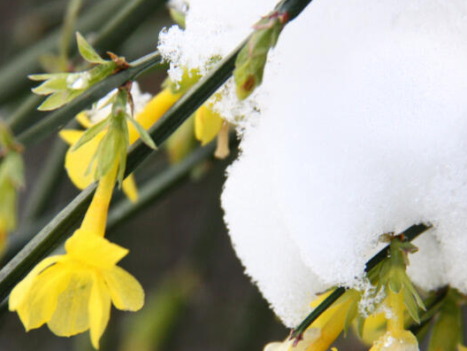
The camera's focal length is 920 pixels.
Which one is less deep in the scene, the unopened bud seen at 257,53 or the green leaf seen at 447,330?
It's the unopened bud.
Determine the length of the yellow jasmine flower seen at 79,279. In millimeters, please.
It comes to about 23 mm.
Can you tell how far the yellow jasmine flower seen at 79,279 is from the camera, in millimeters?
Maybe 133 mm.
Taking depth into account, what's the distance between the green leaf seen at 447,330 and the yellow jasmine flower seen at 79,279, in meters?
That's roughly 0.057 m.
